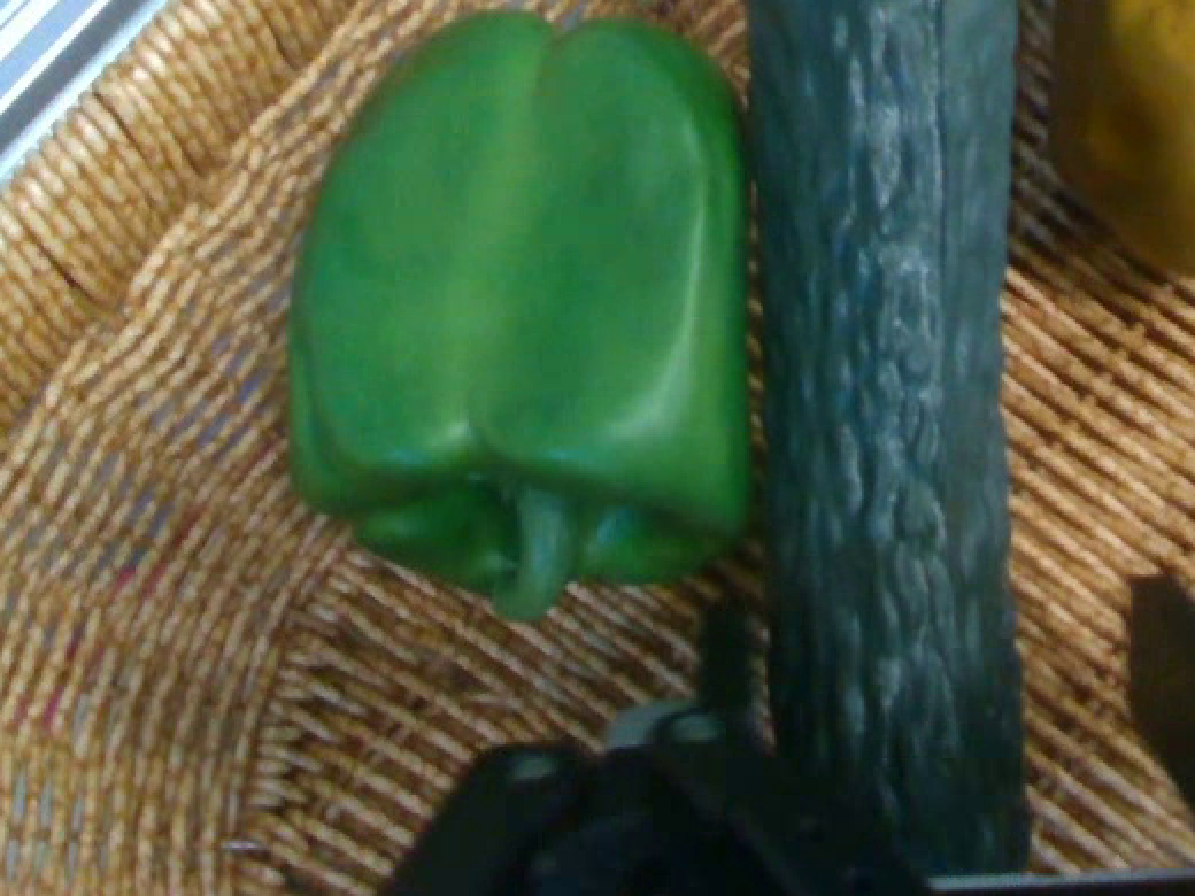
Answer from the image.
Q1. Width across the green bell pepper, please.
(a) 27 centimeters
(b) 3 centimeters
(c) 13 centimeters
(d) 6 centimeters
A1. (d)

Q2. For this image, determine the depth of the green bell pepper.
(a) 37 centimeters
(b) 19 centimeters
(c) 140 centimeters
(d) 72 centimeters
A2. (b)

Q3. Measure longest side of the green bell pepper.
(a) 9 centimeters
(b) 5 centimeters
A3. (a)

